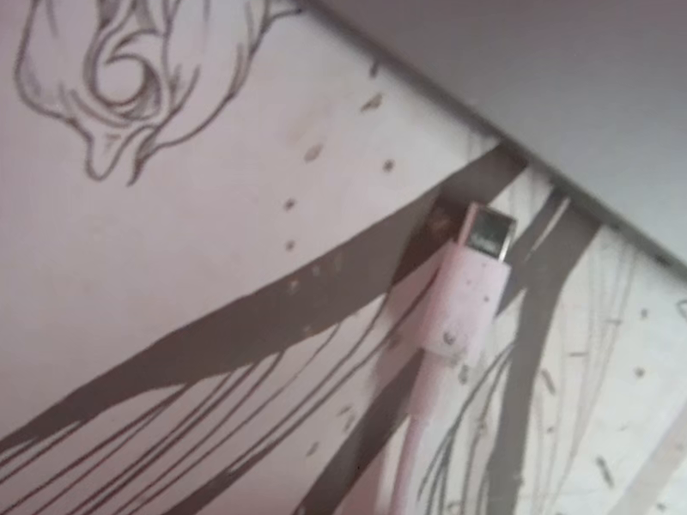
Input: If I'm looking through this camera, how far away is point (226, 389)? Report lengths in inches.
Output: The depth is 3.8 in.
Input: Range to point (418, 349)? Report lengths in inches.
Output: Around 3.8 in.
Input: Camera distance of point (255, 148)? Report lengths in inches.
Output: Approximately 3.8 in.
